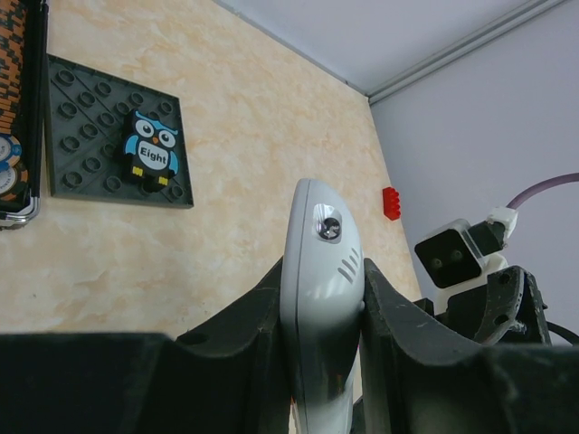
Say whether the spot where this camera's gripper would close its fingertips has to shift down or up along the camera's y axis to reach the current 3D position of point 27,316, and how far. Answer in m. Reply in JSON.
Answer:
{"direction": "down", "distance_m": 0.050}

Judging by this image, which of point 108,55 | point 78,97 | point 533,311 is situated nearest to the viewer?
point 533,311

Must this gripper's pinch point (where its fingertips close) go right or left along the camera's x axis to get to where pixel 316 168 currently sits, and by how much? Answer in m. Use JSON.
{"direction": "right", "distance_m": 0.031}

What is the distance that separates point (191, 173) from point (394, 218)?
0.478 meters

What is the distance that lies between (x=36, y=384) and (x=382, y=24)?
829 mm

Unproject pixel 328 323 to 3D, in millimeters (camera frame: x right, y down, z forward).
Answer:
(10, 25, 93)

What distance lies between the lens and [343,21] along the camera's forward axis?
2.345 feet

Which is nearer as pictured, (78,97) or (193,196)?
(78,97)

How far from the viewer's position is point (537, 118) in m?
0.728

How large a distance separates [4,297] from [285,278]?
0.901 ft

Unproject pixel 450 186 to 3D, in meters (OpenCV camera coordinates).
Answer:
(0.354, -0.067, 0.833)

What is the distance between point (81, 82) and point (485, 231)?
14.54 inches

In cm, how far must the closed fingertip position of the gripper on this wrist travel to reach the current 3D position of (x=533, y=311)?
14.2

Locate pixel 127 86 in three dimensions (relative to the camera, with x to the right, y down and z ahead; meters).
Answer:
(-0.162, -0.132, 0.408)

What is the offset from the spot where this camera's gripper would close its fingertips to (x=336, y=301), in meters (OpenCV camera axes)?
(-0.003, 0.001, -0.056)

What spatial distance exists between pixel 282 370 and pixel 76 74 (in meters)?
0.372

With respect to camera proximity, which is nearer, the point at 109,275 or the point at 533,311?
the point at 533,311

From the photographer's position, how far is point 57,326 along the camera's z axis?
11.91 inches

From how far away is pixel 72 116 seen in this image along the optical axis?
352mm

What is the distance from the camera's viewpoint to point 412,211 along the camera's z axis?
88.6 centimetres

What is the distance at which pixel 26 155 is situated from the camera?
0.296 metres

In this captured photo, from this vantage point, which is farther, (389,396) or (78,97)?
(78,97)

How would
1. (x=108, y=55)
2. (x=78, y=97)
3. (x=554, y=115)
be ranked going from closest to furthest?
(x=78, y=97), (x=108, y=55), (x=554, y=115)

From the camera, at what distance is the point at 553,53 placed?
71.7 centimetres

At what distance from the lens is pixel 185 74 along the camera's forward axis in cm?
48.7

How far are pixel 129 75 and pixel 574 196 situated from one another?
75.1 centimetres

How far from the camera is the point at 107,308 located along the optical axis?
1.089 feet
